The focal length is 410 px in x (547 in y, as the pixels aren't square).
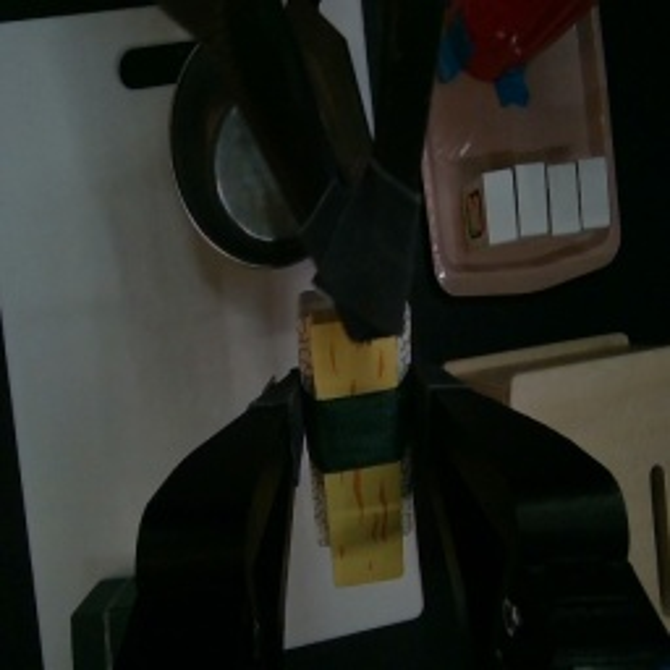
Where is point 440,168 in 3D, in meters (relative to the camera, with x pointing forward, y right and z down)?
(0.301, 0.076, -0.091)

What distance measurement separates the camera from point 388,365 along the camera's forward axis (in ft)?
0.387

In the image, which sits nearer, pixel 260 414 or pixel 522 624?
pixel 522 624

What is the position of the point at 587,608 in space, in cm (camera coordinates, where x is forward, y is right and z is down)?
(6.6, 4.1, 3.4)

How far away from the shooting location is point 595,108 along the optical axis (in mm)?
310

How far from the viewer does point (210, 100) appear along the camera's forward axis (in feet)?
0.908

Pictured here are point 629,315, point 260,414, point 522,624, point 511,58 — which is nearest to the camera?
point 522,624

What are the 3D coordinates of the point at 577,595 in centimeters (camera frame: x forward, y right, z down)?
(6.8, 4.0, 3.3)

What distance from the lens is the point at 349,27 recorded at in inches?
11.76

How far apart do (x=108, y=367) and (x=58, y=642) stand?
0.470ft

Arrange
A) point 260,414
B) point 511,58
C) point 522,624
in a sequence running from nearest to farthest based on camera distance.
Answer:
point 522,624
point 260,414
point 511,58

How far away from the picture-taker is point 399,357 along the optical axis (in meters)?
0.119

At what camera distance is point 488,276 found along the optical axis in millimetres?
299

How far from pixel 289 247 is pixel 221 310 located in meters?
0.058

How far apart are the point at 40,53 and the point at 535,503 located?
14.00 inches

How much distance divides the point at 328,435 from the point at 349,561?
0.120 ft

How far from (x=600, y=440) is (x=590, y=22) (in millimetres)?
247

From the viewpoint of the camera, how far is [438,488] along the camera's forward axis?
0.117 m

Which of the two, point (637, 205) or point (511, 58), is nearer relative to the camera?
point (511, 58)

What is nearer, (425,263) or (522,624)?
(522,624)

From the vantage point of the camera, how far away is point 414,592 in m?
0.301

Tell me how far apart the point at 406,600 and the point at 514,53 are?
0.294 meters

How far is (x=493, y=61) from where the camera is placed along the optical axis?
0.912 ft
